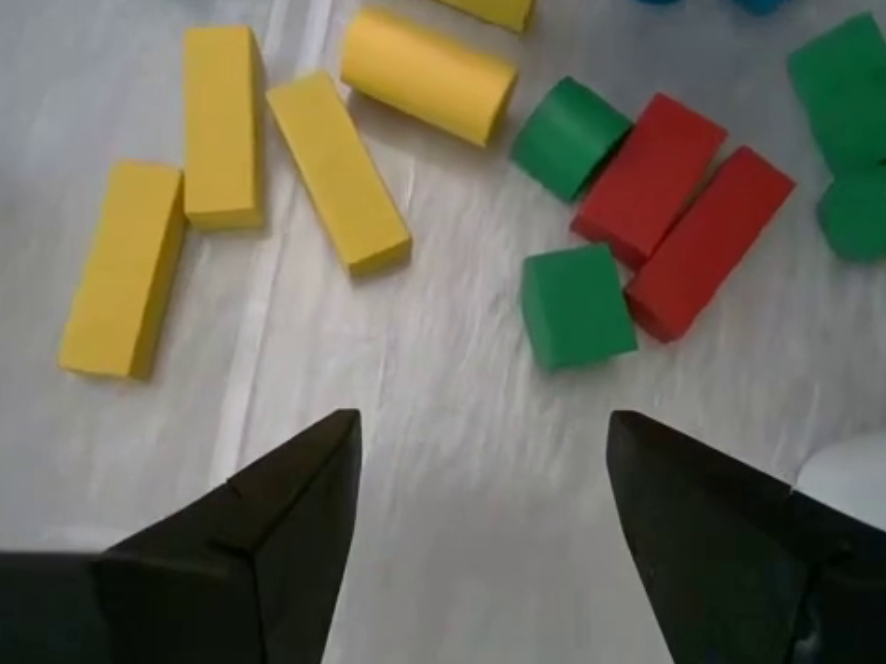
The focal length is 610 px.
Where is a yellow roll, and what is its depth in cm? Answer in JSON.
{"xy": [429, 77], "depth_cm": 21.1}
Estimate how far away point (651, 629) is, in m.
0.196
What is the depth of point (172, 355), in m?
0.214
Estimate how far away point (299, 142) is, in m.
0.217
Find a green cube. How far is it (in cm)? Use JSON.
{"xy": [575, 304], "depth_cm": 19.9}
